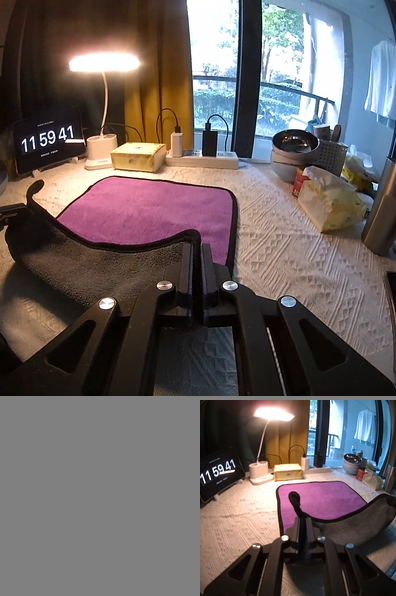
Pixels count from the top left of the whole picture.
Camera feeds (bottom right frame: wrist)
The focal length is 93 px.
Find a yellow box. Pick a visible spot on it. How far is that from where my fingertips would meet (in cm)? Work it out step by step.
Where the fingertips would meet: at (302, 521), depth ≈ 13.1 cm
Yellow box: at (288, 472), depth ≈ 36.9 cm
Forward = object depth − fingertip depth = 36.9 − 13.1 = 23.8 cm
Right of the fingertips ≈ -5.6 cm
Down from the fingertips ≈ -13.8 cm
Total distance = √(forward² + right² + down²) = √(23.8² + (-5.6)² + (-13.8)²) = 28.1 cm
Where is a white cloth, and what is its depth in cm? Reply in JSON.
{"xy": [234, 514], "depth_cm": 20.5}
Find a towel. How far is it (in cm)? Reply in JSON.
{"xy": [321, 496], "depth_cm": 29.4}
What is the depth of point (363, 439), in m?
1.277
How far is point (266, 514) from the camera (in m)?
0.224
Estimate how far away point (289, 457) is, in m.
0.468
